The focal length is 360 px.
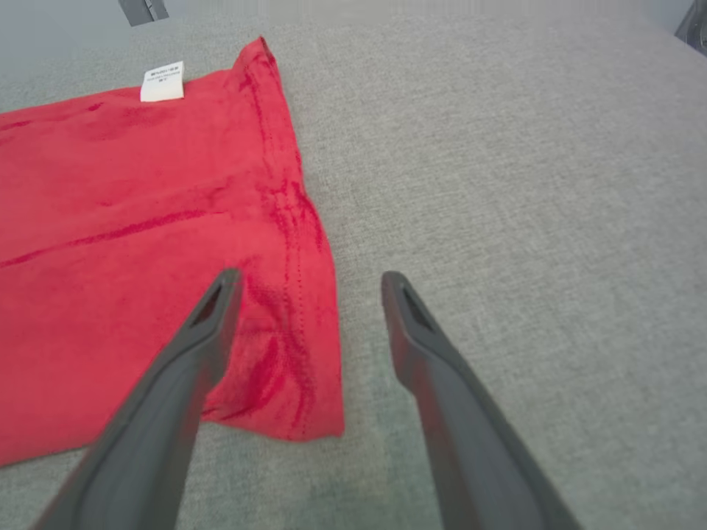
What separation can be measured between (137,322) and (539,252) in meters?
0.157

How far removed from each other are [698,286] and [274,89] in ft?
0.671

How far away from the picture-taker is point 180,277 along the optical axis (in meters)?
0.134

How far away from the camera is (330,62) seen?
22.1 cm

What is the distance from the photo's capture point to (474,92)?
199mm

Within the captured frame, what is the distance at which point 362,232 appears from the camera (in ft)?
0.500

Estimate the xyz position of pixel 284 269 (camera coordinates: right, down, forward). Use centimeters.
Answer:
(-2.6, 0.2, 13.4)

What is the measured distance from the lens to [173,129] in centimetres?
18.6

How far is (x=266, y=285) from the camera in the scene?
0.130 meters

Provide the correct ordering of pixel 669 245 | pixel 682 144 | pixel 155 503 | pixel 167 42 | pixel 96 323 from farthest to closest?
1. pixel 167 42
2. pixel 682 144
3. pixel 669 245
4. pixel 96 323
5. pixel 155 503

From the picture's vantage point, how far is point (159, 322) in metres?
0.127

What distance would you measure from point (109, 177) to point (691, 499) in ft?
0.848

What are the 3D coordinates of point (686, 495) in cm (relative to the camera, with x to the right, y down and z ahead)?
(9.5, 6.6, 10.7)

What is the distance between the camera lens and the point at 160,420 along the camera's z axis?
6.1cm

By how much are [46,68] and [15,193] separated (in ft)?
0.548

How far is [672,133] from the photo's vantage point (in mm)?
181

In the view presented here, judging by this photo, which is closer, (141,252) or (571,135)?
(141,252)

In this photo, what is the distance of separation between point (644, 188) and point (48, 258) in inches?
10.11

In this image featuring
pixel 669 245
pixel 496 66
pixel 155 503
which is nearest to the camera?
pixel 155 503

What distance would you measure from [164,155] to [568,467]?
210 mm

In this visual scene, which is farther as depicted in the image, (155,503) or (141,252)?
(141,252)

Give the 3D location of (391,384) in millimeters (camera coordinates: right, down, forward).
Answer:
(13, 40, 123)

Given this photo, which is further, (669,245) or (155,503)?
(669,245)
